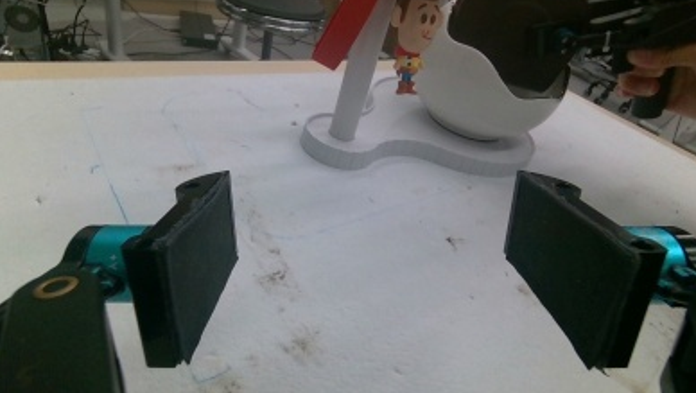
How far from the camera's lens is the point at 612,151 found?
47.7 cm

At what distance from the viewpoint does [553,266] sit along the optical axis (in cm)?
8.8

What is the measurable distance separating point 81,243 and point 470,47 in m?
0.321

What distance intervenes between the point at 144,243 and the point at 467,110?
0.300 m

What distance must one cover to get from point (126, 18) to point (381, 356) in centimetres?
244.2

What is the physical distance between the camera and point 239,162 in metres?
0.260

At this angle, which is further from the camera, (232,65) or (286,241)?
(232,65)

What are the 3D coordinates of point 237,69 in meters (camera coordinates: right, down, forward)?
(-0.110, -0.127, 0.384)

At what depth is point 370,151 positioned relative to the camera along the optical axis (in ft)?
0.969

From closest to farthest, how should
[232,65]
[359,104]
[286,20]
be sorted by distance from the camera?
[359,104]
[232,65]
[286,20]

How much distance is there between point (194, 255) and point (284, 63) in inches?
15.16

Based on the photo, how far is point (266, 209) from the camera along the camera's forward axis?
0.761 ft

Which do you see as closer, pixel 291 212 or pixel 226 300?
pixel 226 300

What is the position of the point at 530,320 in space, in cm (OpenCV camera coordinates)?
(10.1, 6.9, 22.0)

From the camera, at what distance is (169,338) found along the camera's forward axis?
68mm

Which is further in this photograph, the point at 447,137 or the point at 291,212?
the point at 447,137

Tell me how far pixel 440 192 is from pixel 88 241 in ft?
0.837

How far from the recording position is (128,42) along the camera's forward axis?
1.825 metres

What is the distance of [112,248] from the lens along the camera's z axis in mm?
73

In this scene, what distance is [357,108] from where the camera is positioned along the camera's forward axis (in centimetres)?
28.4

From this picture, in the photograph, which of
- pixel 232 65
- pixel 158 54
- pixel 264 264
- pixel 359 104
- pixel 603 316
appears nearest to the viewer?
pixel 603 316

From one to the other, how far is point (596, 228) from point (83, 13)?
234.3cm

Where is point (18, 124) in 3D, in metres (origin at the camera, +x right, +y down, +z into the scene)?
(-0.202, -0.044, 0.231)
